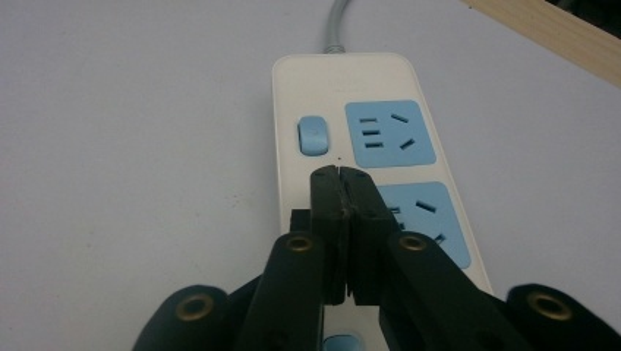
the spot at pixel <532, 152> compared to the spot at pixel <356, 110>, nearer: the spot at pixel <356, 110>
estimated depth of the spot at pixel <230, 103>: 6.9in
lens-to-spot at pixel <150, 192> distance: 5.8in
